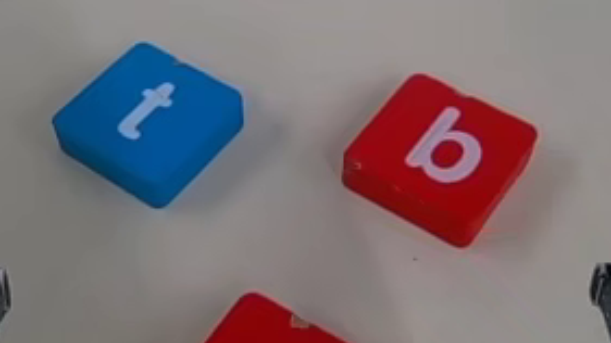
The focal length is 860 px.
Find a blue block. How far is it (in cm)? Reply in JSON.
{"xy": [151, 120], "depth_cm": 19.2}
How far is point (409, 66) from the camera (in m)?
0.215
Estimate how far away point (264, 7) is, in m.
0.230
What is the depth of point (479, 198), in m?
0.174
